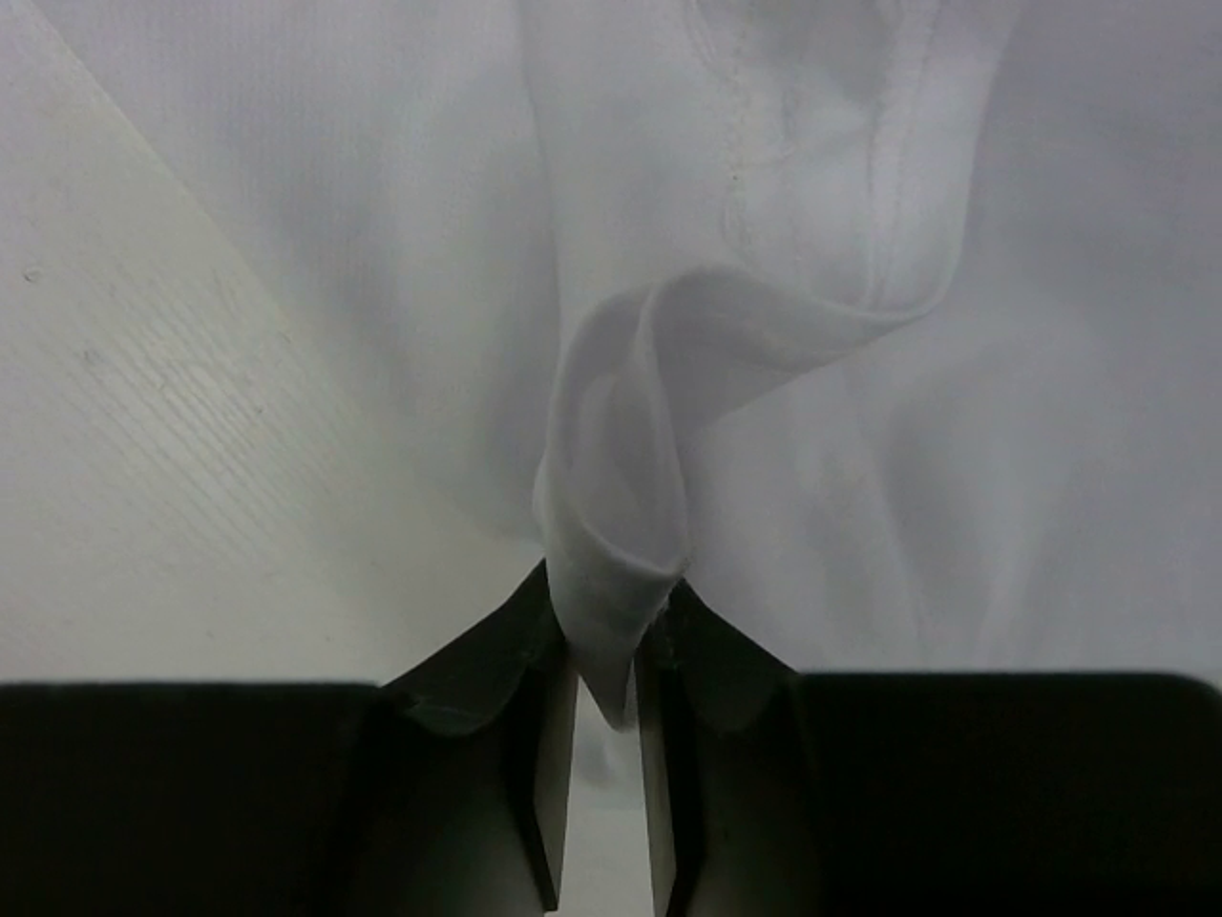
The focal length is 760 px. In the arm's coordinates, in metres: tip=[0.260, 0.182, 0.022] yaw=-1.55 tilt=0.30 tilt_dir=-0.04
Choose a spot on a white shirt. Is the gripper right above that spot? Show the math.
White shirt: pixel (615, 459)
Spot straight below the gripper: (604, 560)
Offset right in the picture ≈ 0.003 m
Offset up in the picture ≈ 0.017 m
Picture right, in the arm's axes = (cos(yaw), sin(yaw)) = (cos(-1.55), sin(-1.55)) = (0.021, -1.000)
Picture up, in the arm's axes = (-sin(yaw), cos(yaw)) = (1.000, 0.021)
Move = offset right × picture right + offset up × picture up = 0.003 × (0.021, -1.000) + 0.017 × (1.000, 0.021) = (0.017, -0.003) m
New position = tip + move = (0.260, 0.182) + (0.017, -0.003) = (0.277, 0.179) m
Length of the move = √(0.017² + (-0.003)²) = 0.017 m
Lined up (within 0.02 m)? 0.017 < 0.02, so yes
